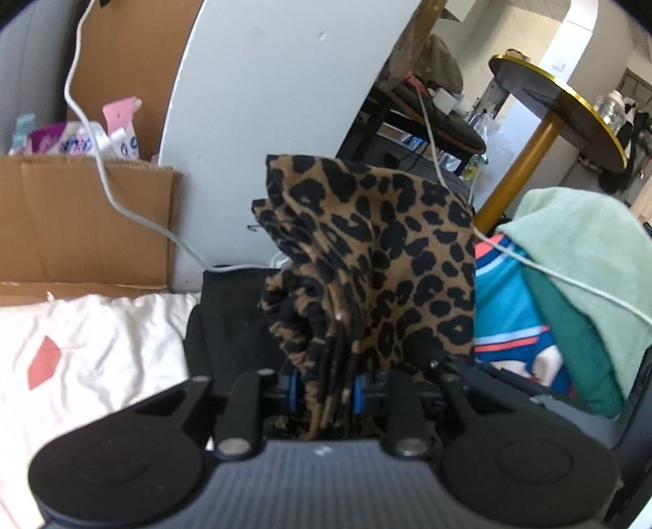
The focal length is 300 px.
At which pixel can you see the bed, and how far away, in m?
[102,338], 0.318 m

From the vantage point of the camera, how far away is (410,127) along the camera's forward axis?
0.598 meters

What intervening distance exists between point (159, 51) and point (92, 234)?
39.6 cm

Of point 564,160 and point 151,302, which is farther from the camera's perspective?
point 564,160

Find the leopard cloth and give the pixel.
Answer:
(379, 261)

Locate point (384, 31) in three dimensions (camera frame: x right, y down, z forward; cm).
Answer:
(7.9, -32.8, 28.1)

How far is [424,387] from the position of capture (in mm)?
92

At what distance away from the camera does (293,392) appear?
0.318 ft

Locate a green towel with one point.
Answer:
[587, 244]

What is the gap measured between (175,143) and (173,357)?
27.3 cm

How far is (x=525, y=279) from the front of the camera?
0.260 meters

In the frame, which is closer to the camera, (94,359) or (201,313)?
(94,359)

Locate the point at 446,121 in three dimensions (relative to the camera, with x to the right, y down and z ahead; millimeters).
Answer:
(273, -367, 563)

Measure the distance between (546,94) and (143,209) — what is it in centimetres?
101.6

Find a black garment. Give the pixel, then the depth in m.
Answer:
(228, 326), 0.391 m

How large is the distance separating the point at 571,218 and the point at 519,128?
1.644 metres

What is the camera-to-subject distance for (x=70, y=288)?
1.161 ft

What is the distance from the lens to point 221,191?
0.379 m

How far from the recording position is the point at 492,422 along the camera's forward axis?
63mm

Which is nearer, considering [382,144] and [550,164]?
[382,144]

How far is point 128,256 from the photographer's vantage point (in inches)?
15.22
